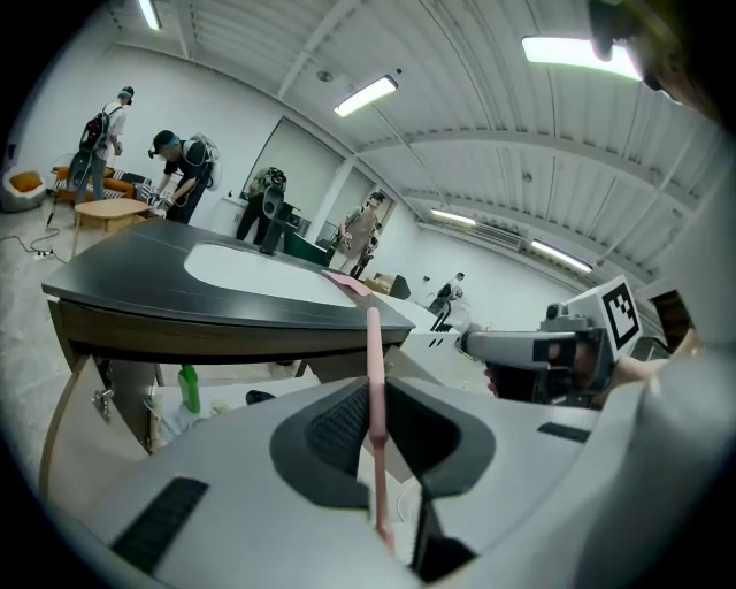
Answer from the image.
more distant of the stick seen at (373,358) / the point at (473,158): The point at (473,158).
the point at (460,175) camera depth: 2.55 metres.
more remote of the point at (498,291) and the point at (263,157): The point at (498,291).
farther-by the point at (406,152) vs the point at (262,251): 2.09 metres.
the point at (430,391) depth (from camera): 0.08 metres.
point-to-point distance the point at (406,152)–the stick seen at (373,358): 3.67 metres.
